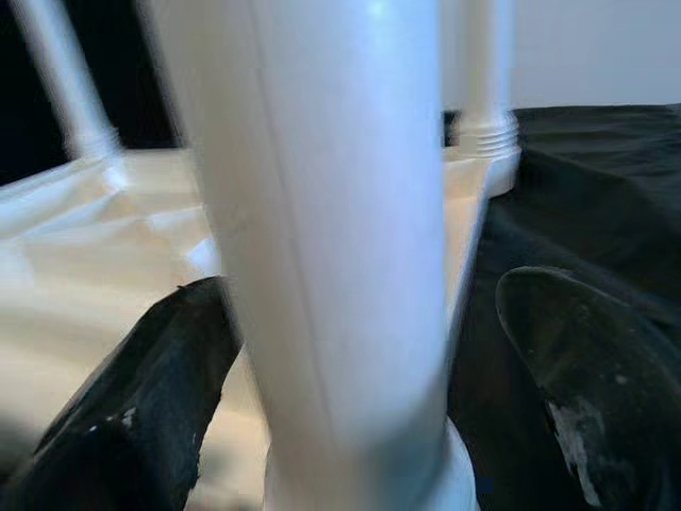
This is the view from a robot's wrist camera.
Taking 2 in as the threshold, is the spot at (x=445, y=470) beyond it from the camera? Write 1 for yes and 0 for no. 1
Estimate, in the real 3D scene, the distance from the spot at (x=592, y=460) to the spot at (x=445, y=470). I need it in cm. My estimate is 2.3 cm.
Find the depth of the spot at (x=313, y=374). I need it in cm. Its depth is about 6.2 cm.
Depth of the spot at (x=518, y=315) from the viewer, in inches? 3.5 in.
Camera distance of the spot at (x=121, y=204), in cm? The spot at (x=121, y=204) sits about 35.0 cm away.
